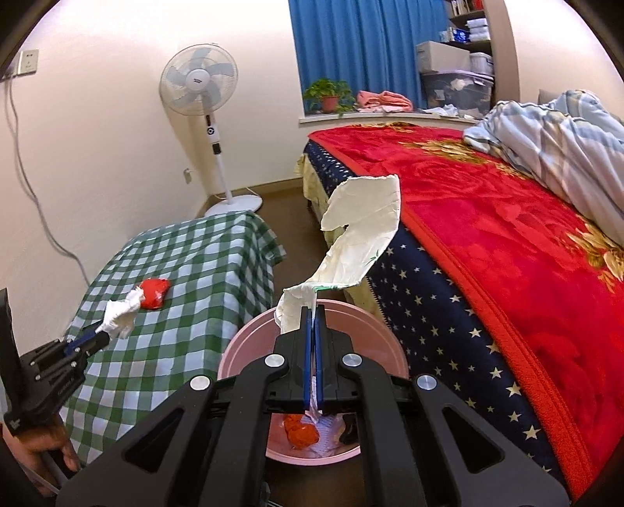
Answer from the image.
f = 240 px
Prompt: what is distance between the long white paper strip located at column 363, row 230 and the bed located at column 507, row 242
Report lengths in meters. Just the number.
Response: 0.201

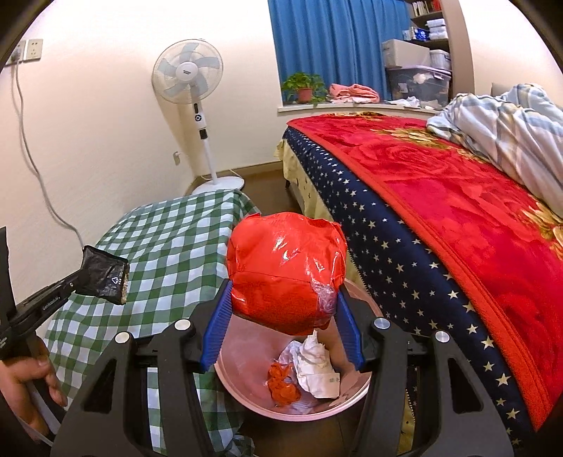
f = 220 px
Prompt: what is distance between the surface at column 462, row 226 and the black wrapper located at column 106, row 275
Report lengths in meters. Just the number.
Response: 0.453

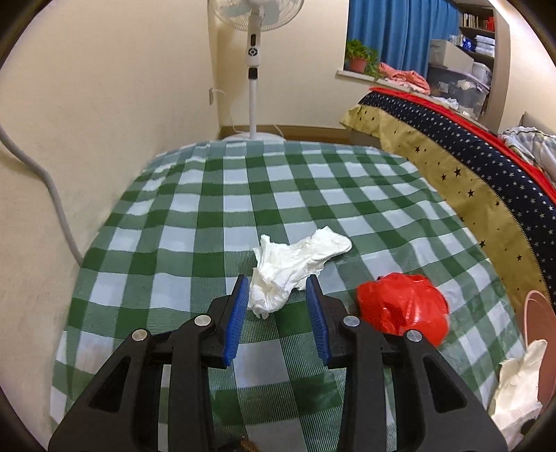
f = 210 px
Prompt: what is distance between the table located at column 215, row 194 and the white tissue located at column 292, row 267
Report lengths in meters. Just the number.
Response: 0.145

